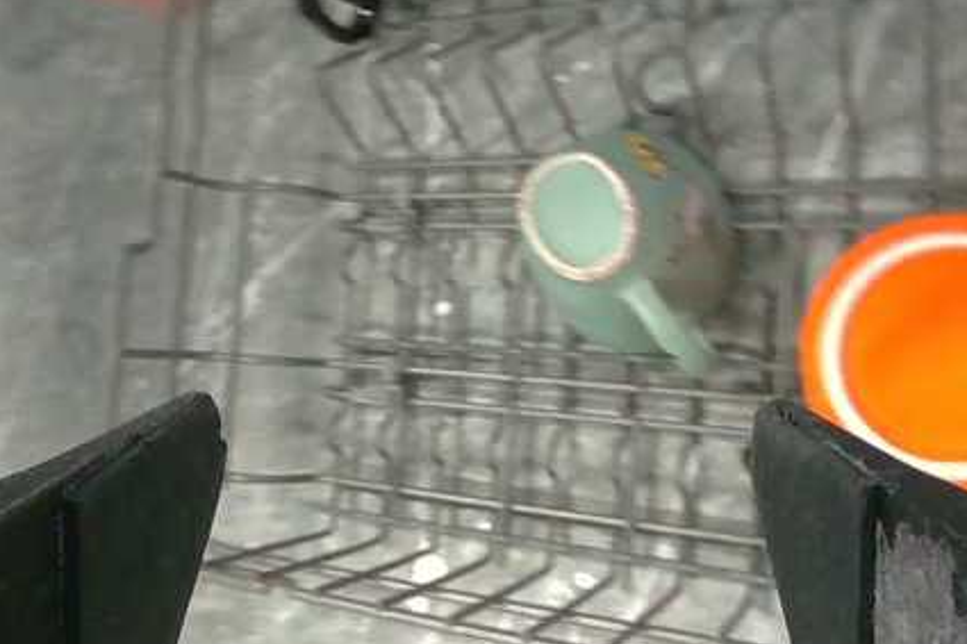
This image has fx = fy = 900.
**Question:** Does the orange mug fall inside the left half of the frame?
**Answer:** No

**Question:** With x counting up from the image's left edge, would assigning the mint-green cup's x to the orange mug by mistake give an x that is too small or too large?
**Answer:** Too small

